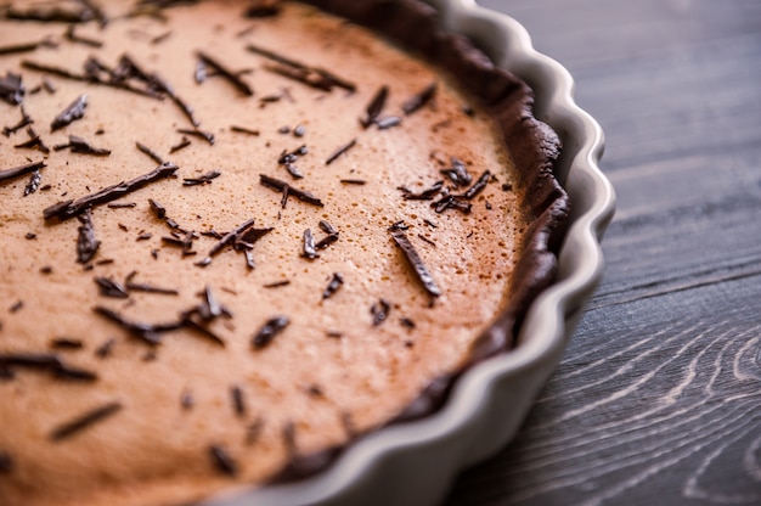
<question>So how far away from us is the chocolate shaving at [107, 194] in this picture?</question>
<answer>Looks like 337 mm.</answer>
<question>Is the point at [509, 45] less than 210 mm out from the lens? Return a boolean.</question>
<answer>false</answer>
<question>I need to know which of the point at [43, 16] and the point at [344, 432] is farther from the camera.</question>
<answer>The point at [43, 16] is deeper.</answer>
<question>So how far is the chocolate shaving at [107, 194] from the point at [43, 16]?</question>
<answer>Looks like 102 mm.</answer>
